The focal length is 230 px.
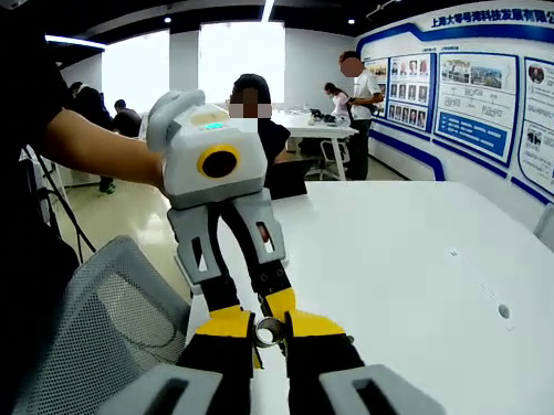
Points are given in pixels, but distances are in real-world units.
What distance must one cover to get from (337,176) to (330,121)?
642mm

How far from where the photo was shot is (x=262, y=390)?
227 millimetres

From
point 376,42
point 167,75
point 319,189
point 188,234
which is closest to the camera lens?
point 188,234

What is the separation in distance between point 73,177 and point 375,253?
4394mm

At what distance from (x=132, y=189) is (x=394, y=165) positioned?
3917 millimetres

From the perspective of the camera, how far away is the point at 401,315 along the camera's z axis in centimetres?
32.6

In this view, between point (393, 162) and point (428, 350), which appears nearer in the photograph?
point (428, 350)

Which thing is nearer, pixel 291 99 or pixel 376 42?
pixel 376 42

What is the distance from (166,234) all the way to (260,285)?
1.998m

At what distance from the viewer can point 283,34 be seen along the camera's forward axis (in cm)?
372.8

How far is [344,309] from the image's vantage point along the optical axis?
350mm

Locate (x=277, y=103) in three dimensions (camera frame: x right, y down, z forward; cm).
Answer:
(0.9, -210.8, 438.8)

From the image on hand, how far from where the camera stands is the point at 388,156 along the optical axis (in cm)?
347.1

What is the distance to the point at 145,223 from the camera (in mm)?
2026

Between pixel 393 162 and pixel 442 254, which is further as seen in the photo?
pixel 393 162

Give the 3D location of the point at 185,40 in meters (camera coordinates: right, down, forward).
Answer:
(-1.834, -3.383, 3.555)

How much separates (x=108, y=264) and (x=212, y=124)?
239mm

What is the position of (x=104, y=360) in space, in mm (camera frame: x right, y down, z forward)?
(-206, 187, 177)

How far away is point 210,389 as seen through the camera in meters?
0.046

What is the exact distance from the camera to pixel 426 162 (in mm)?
2585

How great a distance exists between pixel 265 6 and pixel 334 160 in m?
2.735

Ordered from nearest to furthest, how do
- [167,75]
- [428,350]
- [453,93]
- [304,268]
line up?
[428,350]
[304,268]
[453,93]
[167,75]

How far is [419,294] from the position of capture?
1.190 ft
